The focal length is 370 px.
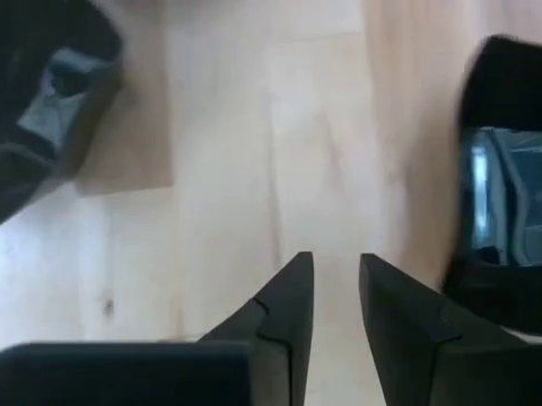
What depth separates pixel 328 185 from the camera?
0.477 ft

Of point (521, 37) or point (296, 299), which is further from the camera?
point (521, 37)

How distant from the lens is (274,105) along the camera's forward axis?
5.98 inches

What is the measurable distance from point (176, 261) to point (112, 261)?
2.9cm

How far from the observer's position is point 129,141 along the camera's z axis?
164 mm

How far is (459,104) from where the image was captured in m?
0.14

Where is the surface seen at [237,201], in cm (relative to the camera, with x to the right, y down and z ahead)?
(-1.3, -0.1, 15.3)

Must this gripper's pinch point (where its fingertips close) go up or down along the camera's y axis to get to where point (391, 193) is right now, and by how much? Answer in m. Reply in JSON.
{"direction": "up", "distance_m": 0.022}

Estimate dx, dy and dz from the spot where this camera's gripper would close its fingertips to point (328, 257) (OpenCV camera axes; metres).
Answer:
(0.003, 0.003, 0.036)

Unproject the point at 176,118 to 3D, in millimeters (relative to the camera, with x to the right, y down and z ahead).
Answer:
(-40, -36, 160)

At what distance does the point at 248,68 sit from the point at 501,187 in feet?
0.36

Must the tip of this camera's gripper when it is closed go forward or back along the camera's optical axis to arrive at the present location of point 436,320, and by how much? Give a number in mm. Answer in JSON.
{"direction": "back", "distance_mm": 44}

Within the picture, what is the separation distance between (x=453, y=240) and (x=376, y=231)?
2.9cm

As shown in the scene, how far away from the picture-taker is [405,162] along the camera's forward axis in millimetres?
140

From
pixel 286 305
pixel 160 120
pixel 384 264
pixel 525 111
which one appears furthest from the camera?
pixel 160 120

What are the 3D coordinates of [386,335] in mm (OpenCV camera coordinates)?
(26, 30, 80)

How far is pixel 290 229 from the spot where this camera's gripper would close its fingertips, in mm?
42

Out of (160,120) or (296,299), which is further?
(160,120)

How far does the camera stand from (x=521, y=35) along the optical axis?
0.13m

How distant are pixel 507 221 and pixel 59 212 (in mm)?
185

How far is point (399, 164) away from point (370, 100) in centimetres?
2.8

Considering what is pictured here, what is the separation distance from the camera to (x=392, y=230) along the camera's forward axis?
14.0 cm

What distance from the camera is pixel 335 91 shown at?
147mm

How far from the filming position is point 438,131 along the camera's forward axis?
0.453 ft

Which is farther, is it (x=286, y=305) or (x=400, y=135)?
(x=400, y=135)

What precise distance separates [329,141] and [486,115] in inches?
2.35

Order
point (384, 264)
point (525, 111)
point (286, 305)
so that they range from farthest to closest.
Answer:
point (525, 111) > point (384, 264) > point (286, 305)
